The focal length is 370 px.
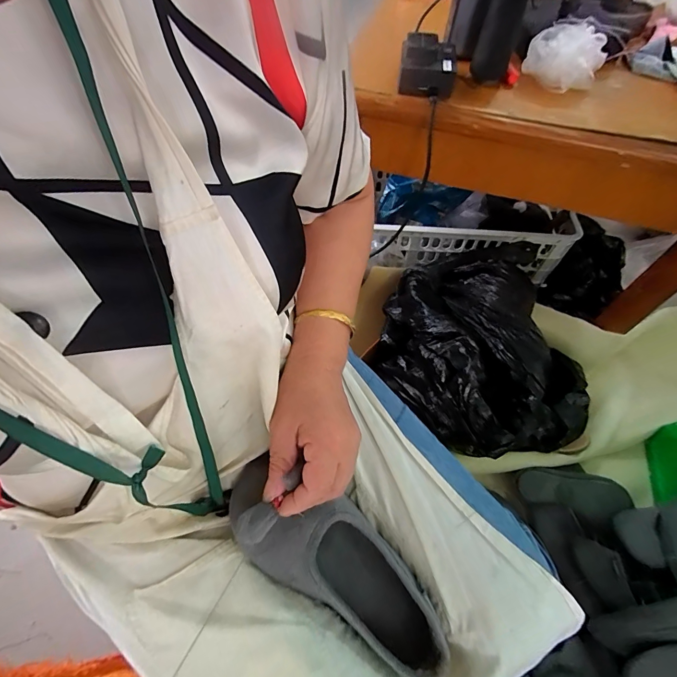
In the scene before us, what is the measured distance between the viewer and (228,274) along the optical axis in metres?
0.199

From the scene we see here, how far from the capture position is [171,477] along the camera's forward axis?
256mm

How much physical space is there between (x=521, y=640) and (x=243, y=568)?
9.44 inches

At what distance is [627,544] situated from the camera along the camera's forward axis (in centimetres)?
65.3

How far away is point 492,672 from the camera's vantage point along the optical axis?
0.306 m

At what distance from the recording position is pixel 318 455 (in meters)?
0.273

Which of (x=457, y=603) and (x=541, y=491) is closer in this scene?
(x=457, y=603)

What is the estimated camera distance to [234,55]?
0.555 feet

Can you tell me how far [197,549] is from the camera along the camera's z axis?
0.321 m

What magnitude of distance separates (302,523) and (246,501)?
51mm

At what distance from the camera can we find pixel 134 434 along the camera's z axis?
223 millimetres

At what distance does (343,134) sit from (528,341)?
17.97 inches

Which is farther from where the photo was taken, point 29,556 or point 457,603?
point 29,556

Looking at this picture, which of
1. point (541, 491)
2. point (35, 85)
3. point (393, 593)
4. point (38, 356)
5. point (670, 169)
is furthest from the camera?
point (541, 491)

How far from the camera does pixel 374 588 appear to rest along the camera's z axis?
1.123 ft

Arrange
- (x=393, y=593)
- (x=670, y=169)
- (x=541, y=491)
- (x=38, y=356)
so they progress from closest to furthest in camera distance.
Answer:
1. (x=38, y=356)
2. (x=393, y=593)
3. (x=670, y=169)
4. (x=541, y=491)

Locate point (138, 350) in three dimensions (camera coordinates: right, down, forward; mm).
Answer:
(-111, 7, 203)

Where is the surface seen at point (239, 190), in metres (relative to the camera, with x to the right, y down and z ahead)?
(-0.055, -0.081, 0.202)

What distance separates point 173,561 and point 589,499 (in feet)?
2.428

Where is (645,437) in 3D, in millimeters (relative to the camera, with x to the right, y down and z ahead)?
(688, 221, 824)

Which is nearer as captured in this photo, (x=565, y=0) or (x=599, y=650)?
(x=565, y=0)

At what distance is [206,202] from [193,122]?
0.034 meters

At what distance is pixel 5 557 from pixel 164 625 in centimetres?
69.1
